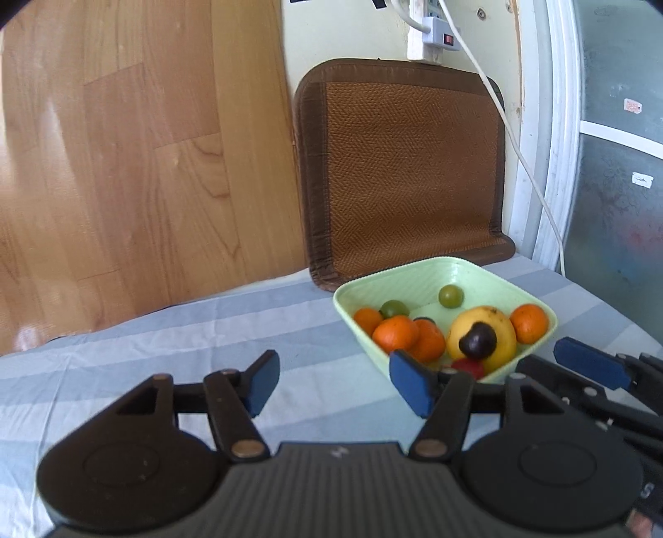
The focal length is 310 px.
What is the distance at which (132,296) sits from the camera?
37.6 cm

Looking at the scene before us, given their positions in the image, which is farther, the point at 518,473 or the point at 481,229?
the point at 481,229

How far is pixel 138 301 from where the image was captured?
0.381 metres

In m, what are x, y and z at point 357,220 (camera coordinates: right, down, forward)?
(0.027, -0.093, 0.439)

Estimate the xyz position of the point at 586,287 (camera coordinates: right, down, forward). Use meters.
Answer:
(0.476, 0.005, 0.453)

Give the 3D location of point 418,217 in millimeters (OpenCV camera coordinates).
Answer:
(125, -106, 469)

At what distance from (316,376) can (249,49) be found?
1.261 feet

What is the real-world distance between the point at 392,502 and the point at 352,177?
1.322 ft

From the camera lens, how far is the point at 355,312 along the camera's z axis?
0.303 metres

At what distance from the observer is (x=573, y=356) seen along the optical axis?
147mm

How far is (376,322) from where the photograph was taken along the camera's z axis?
29.1 cm

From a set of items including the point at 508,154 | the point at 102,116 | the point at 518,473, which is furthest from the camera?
the point at 508,154

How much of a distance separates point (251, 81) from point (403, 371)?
0.367 m

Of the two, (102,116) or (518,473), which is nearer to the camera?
(518,473)

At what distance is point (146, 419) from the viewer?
0.063 metres

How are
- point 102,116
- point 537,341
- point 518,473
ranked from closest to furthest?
point 518,473 < point 537,341 < point 102,116

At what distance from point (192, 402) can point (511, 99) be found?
0.648 metres

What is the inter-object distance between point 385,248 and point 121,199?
39.1cm

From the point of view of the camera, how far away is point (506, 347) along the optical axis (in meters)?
0.222

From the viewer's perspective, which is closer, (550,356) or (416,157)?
(550,356)

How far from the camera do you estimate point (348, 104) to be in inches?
13.36

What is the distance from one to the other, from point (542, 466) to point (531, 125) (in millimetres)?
621

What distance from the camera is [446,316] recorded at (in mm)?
334
